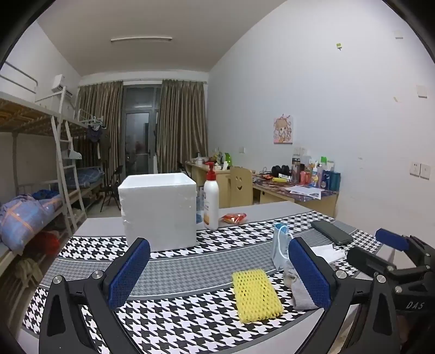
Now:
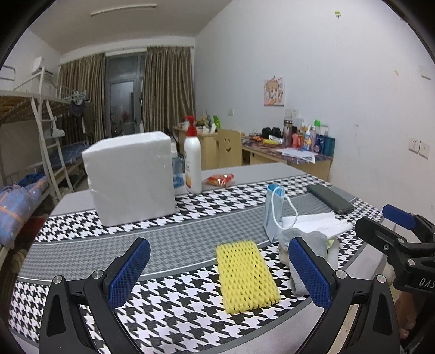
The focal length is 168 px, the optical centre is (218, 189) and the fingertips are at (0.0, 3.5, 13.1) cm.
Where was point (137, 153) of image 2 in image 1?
[167, 194]
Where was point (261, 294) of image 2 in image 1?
[269, 308]
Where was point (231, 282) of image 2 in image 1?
[245, 299]
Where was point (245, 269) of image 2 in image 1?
[255, 290]
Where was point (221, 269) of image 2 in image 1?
[237, 290]
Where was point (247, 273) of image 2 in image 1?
[257, 293]
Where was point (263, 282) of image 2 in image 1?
[270, 299]
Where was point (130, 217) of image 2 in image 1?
[156, 247]
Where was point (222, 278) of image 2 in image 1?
[237, 297]
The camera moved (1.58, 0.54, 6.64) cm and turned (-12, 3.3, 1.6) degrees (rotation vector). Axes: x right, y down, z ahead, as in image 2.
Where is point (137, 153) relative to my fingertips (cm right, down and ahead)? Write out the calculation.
Same point in image 1: (167, 194)
Lens distortion: too large to triangulate
Depth ≈ 26.5 cm
Right of the camera ≈ -14.3 cm
Down from the camera ≈ -6.3 cm
From the fingertips = (right, down, depth) − fingertips = (-14.3, -6.3, 26.5) − (0.0, 3.5, 13.1) = (-14.3, -9.8, 13.4) cm
Between the fingers? no
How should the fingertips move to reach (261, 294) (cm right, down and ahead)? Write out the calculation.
Same point in image 1: (269, 308)
Lens distortion: too large to triangulate
Depth ≈ 16.7 cm
Right of the camera ≈ 5.1 cm
Down from the camera ≈ 12.4 cm
From the fingertips = (right, down, depth) − fingertips = (5.1, 12.4, 16.7) − (0.0, 3.5, 13.1) = (5.1, 8.9, 3.6) cm
Between the fingers? no
